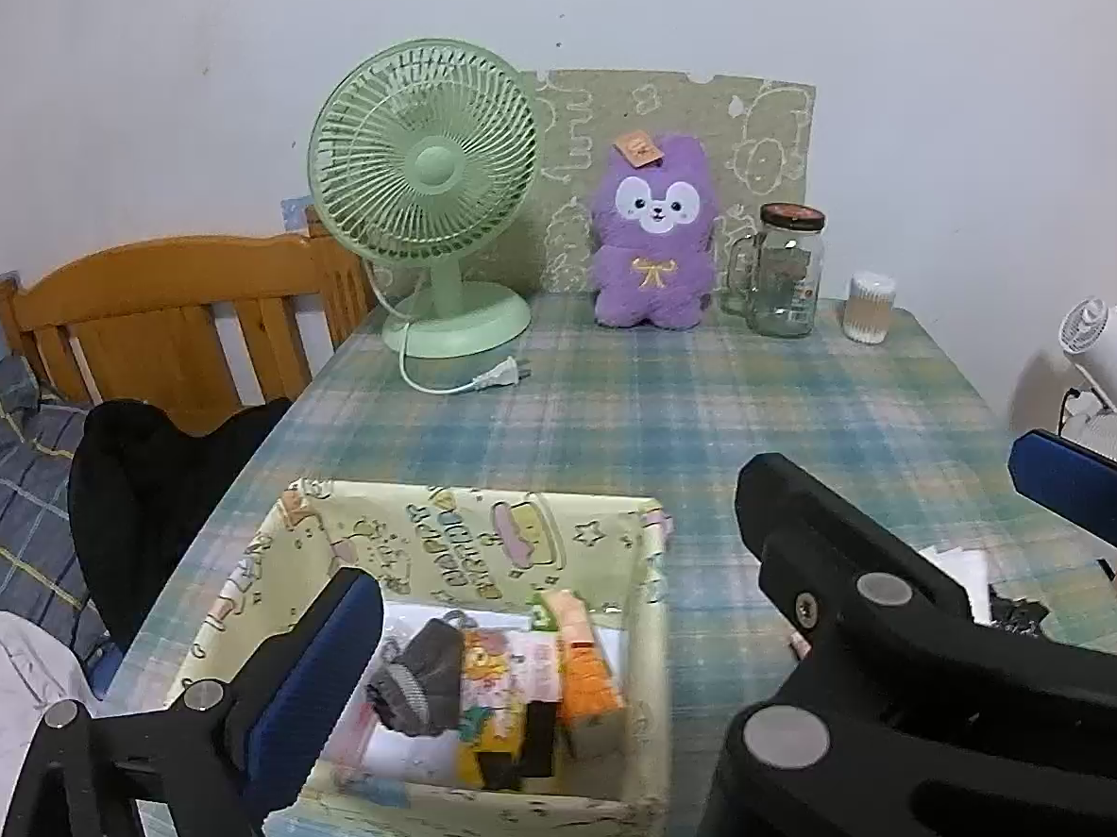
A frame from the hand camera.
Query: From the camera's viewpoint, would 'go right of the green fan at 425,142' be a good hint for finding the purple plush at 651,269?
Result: yes
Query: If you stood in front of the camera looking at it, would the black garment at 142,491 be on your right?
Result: yes
